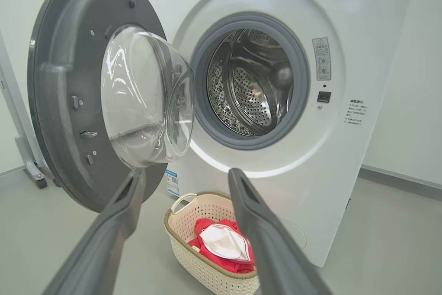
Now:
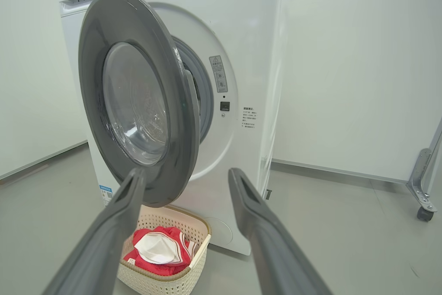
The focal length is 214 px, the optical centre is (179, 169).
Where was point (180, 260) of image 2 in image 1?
[248, 258]
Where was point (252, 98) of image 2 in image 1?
[363, 89]
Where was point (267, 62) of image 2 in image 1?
[392, 47]
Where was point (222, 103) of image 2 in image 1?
[320, 93]
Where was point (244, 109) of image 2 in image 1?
[351, 102]
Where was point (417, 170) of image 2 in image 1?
out of view
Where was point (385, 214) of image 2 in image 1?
out of view
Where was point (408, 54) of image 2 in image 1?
out of view
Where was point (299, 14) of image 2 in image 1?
out of view
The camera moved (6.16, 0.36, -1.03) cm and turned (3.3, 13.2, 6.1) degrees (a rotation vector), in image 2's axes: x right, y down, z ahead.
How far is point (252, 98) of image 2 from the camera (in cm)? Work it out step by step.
Same point in image 1: (363, 89)
Lens distortion: too large to triangulate
Depth by eye: about 43.1 cm
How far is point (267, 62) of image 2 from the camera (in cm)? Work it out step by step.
Same point in image 1: (392, 47)
Lens distortion: too large to triangulate
Depth by eye: about 39.4 cm
